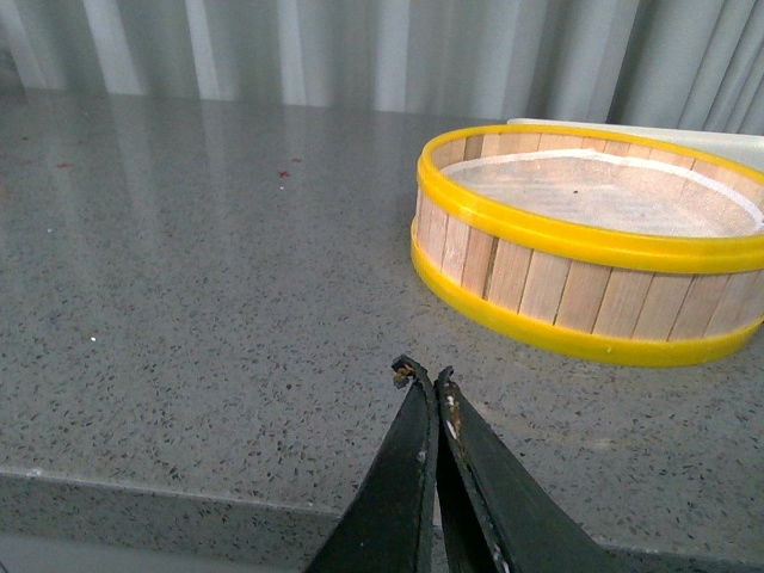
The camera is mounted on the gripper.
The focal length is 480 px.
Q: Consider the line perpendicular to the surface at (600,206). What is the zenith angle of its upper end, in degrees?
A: 1°
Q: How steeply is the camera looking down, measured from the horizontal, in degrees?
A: 30°
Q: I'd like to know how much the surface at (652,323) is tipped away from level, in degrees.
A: 89°
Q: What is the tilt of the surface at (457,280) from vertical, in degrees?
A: 7°
